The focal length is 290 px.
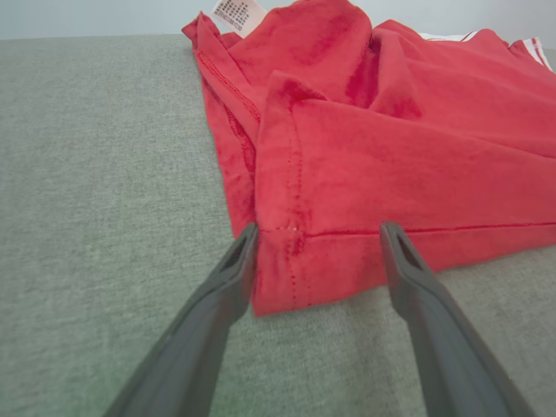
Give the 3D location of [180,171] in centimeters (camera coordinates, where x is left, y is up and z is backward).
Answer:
(4.6, 1.8, -14.7)

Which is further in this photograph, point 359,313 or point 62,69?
point 62,69

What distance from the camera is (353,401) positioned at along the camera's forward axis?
0.294 feet

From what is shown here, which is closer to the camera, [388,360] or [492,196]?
[388,360]

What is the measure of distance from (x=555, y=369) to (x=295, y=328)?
4.26 inches

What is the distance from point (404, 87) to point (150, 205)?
16.7 cm

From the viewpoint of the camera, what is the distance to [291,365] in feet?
0.31

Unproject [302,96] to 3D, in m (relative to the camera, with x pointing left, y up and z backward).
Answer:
(-0.013, 0.057, -0.149)

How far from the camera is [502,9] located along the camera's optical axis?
0.52m

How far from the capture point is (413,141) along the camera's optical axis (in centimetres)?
13.7

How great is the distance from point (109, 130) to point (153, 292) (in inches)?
4.02

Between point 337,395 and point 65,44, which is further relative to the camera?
point 65,44

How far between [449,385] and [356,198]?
0.08m

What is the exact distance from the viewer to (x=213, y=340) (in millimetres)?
71

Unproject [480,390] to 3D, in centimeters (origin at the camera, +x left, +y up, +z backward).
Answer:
(-3.9, -3.6, -4.9)

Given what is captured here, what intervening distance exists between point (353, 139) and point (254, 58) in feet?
0.36

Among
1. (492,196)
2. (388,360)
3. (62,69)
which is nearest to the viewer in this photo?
(388,360)

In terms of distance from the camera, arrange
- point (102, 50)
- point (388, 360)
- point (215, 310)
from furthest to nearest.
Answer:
point (102, 50) → point (388, 360) → point (215, 310)

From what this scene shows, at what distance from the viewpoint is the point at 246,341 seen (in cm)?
10.0

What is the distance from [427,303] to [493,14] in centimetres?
72.6

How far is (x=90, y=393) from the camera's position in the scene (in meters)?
0.09

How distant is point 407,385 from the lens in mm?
93

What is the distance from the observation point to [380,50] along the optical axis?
8.43 inches
